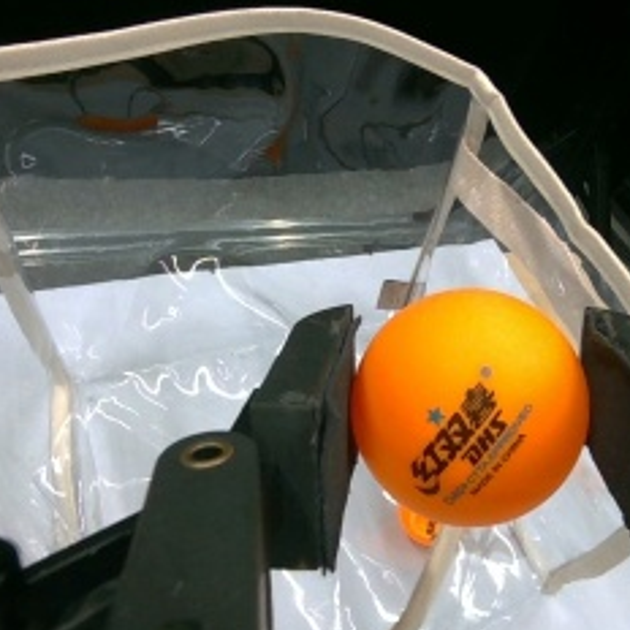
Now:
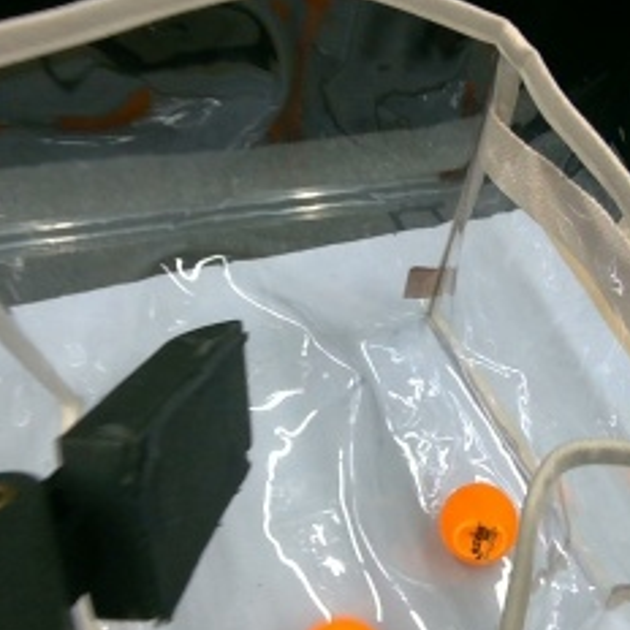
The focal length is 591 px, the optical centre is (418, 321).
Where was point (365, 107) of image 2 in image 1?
[354, 135]
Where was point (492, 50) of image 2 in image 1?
[466, 92]
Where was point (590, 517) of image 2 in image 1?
[536, 513]
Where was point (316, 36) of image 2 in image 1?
[318, 71]
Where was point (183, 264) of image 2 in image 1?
[179, 262]
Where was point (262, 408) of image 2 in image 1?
[235, 397]
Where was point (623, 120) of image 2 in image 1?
[587, 175]
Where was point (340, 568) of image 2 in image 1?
hidden
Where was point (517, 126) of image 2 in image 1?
[484, 156]
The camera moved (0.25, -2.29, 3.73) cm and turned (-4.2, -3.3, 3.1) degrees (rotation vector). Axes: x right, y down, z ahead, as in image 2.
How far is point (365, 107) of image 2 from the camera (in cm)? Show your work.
Same point in image 1: (354, 135)
Lens distortion: small
With the camera's turn undone = (354, 135) rotated by (4.2, 3.3, -3.1) degrees = (376, 90)
Disparity in y = 90 - 107 = -17 px
Pixels from centre = 90 - 321 = -231 px
Depth = (focal length * move down - pixels from centre * move ahead) / disparity = (591 * (-2.29) - (-231) * 3.73) / (-17) = (-1353.39 - (-861.63)) / (-17) = -491.76 / (-17) = 28.9 cm
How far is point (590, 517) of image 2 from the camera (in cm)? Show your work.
Same point in image 1: (536, 513)
Lens distortion: small
With the camera's turn undone = (536, 513) rotated by (4.2, 3.3, -3.1) degrees = (578, 461)
Disparity in y = 461 - 517 = -56 px
Pixels from centre = 461 - 321 = 140 px
Depth = (focal length * move down - pixels from centre * move ahead) / disparity = (591 * (-2.29) - 140 * 3.73) / (-56) = (-1353.39 - 522.2) / (-56) = -1875.59 / (-56) = 33.5 cm
